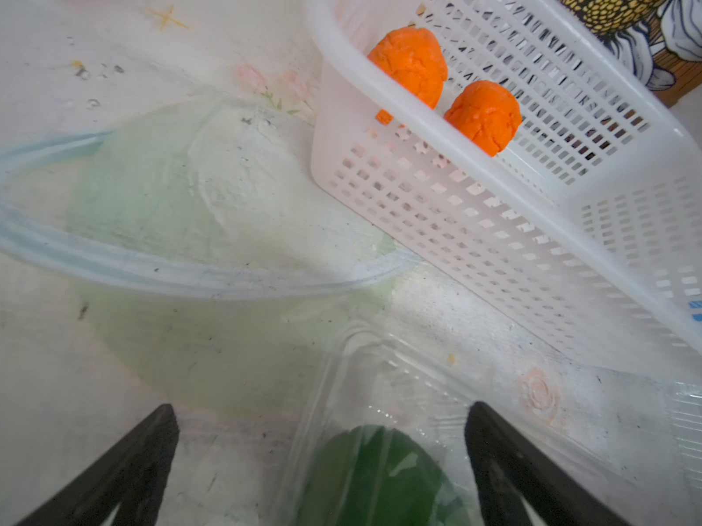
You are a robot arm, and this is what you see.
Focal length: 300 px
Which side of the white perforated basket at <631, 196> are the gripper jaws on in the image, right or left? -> left
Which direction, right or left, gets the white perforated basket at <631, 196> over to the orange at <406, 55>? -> left
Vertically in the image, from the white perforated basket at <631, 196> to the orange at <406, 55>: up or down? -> up
